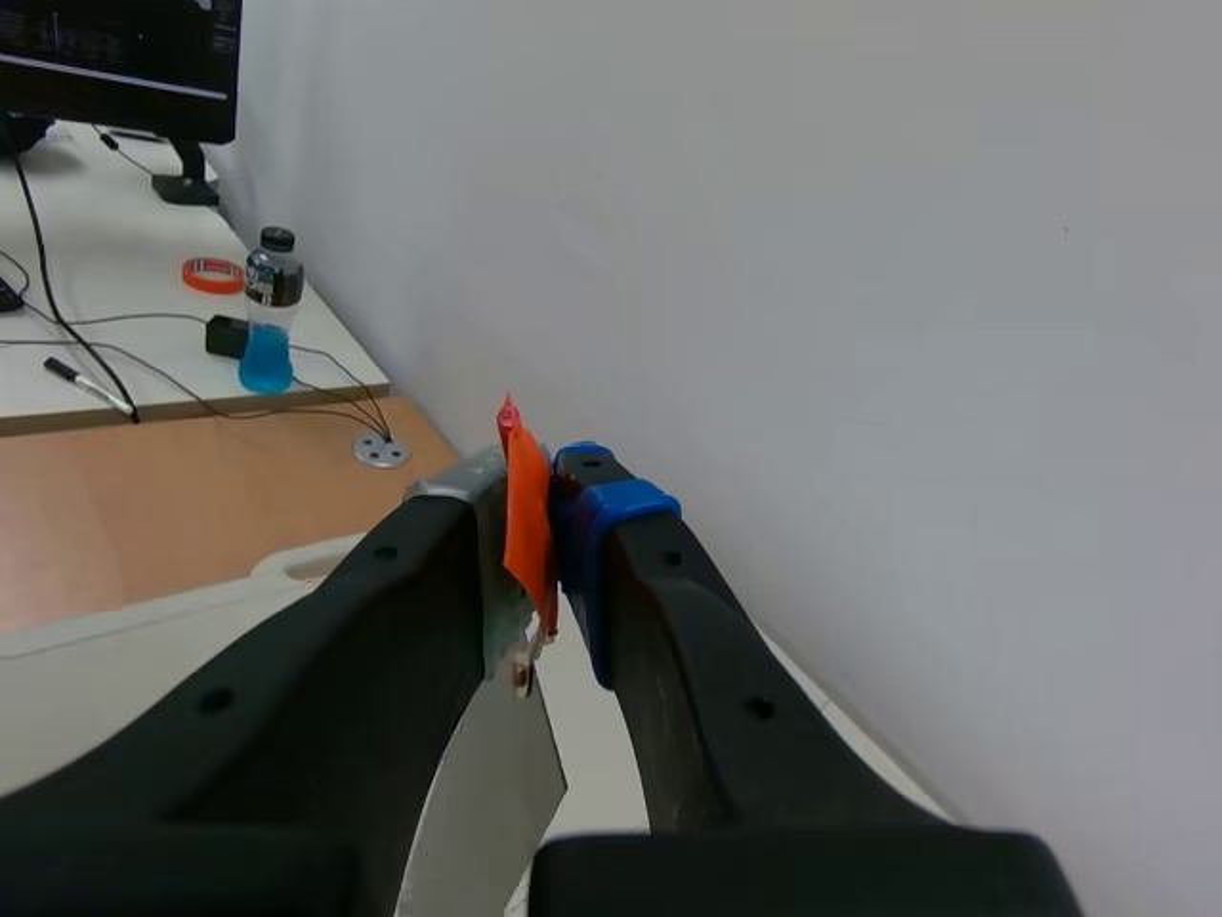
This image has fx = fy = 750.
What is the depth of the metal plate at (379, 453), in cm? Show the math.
Real span ≈ 7.2 cm
Opposite edges: (354, 450), (409, 450)
Span in pixels = 409 - 354 = 55 px
Distance from the camera = focal length * real span / span in pixels = 750 * 7.2 / 55 = 98.2 cm
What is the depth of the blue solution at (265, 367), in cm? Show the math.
Real span ≈ 9.1 cm
Opposite edges: (265, 325), (265, 392)
Span in pixels = 392 - 325 = 67 px
Distance from the camera = focal length * real span / span in pixels = 750 * 9.1 / 67 = 101.9 cm
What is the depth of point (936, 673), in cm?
59.9
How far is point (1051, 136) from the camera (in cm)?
48.3
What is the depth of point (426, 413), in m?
1.098
